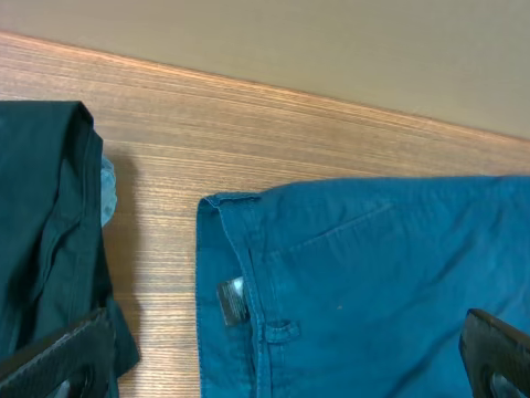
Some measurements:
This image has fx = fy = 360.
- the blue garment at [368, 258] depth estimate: 0.34 meters
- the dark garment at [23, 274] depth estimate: 0.22 meters
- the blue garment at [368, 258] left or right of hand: right
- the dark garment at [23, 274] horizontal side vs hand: left
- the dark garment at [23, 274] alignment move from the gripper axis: left: 0.16 meters / down: 0.07 meters
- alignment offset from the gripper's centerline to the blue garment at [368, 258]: right: 0.07 meters / down: 0.13 meters
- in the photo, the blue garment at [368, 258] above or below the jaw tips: above
